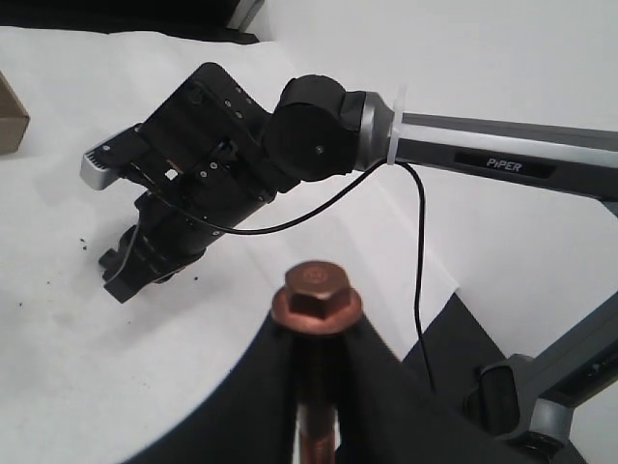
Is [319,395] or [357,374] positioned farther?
[319,395]

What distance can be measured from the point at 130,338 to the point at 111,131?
0.838 ft

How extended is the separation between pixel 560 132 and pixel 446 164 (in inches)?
2.36

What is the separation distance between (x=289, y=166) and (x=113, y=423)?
0.254 metres

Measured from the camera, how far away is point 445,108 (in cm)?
80.4

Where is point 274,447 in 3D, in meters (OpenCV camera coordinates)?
(-0.005, 0.031, 0.064)

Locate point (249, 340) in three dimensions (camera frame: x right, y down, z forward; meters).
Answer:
(-0.064, 0.138, 0.510)

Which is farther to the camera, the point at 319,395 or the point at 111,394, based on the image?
the point at 111,394

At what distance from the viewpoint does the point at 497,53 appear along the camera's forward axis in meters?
0.740

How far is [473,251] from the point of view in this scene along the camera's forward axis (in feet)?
2.717

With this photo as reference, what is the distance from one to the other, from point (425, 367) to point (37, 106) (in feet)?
1.911

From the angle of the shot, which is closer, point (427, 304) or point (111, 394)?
point (111, 394)

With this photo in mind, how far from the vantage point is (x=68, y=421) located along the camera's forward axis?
363mm

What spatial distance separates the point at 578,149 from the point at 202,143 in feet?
0.743

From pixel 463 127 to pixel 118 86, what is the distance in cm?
49.7

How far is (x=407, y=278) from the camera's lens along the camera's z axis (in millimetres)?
772

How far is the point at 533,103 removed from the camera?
73.0 cm

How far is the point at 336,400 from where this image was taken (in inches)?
4.27

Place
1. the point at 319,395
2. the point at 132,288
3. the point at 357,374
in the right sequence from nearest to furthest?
the point at 357,374, the point at 319,395, the point at 132,288

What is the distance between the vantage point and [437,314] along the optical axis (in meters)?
0.771

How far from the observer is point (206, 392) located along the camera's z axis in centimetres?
44.5

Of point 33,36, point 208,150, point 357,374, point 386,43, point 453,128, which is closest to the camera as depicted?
point 357,374

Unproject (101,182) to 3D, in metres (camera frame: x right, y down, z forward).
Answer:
(-0.151, -0.021, 0.349)
